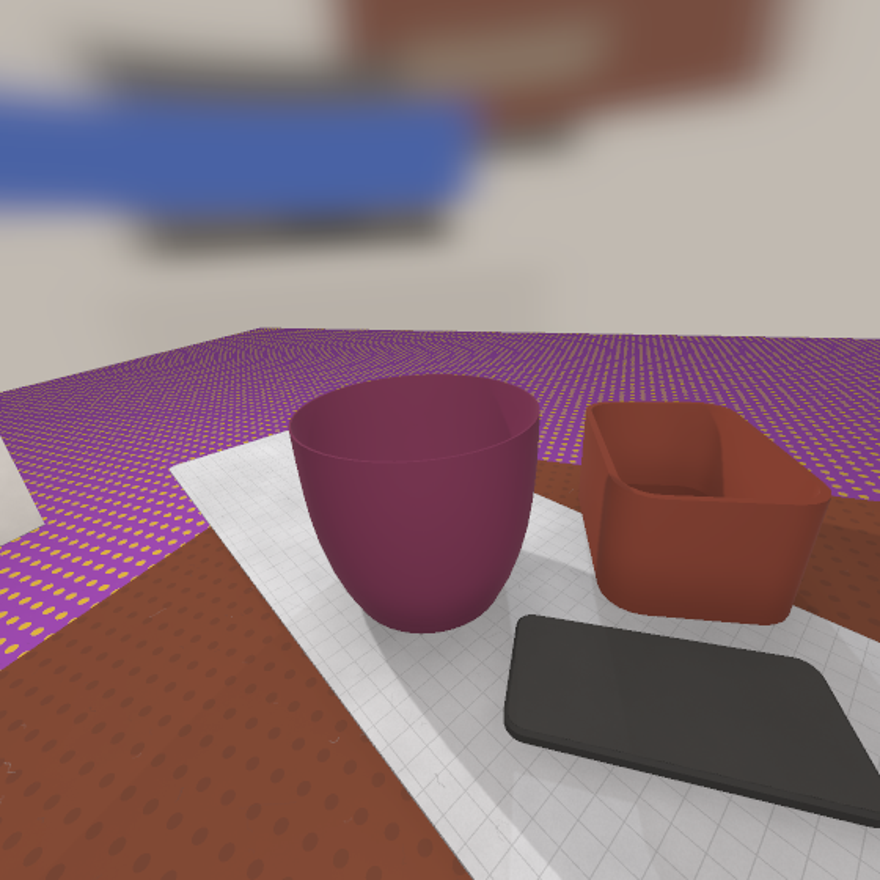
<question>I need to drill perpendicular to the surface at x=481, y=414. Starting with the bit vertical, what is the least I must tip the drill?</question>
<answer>89 deg</answer>
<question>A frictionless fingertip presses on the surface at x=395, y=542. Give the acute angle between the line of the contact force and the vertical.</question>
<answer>86 deg</answer>
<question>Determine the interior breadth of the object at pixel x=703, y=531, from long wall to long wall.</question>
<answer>9.9 centimeters</answer>
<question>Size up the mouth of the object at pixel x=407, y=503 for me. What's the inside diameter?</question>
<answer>13.7 centimeters</answer>
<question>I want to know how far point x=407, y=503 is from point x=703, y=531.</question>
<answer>15.7 centimeters</answer>
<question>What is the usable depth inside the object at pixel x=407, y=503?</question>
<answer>11.5 centimeters</answer>
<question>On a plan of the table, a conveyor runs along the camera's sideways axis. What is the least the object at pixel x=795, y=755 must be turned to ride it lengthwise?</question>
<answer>16 deg</answer>
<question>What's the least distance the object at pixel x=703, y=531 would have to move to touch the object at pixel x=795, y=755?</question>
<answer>2.0 centimeters</answer>
